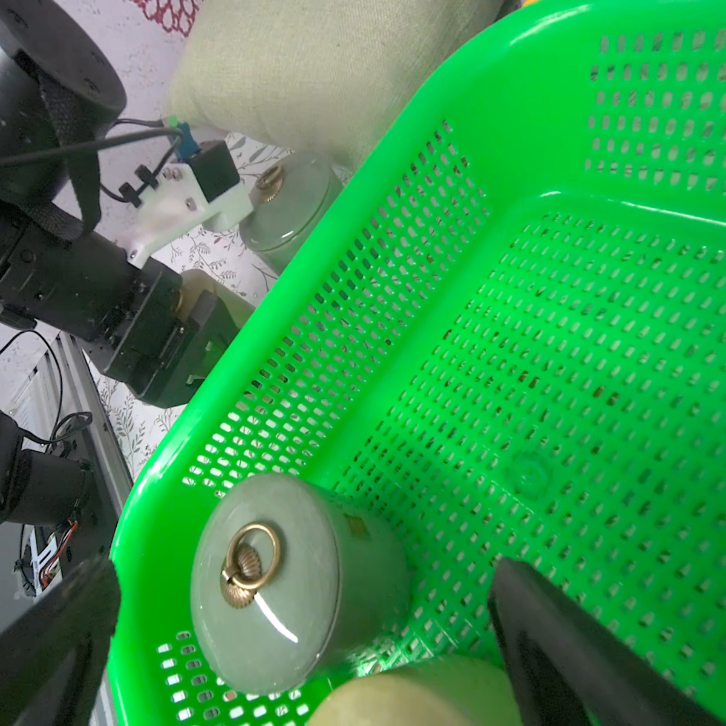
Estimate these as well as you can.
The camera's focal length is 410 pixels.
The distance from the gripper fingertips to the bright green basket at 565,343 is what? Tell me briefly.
roughly 20.3cm
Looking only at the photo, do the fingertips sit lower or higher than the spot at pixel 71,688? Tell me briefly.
The fingertips are higher in the photo.
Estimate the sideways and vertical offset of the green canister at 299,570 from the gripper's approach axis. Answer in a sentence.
The gripper should go 0.3cm to the left and 5.4cm down.
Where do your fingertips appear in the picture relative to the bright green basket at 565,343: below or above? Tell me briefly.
In the picture, the fingertips are below the bright green basket at 565,343.
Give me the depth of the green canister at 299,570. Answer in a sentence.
I'd estimate 16.0cm.
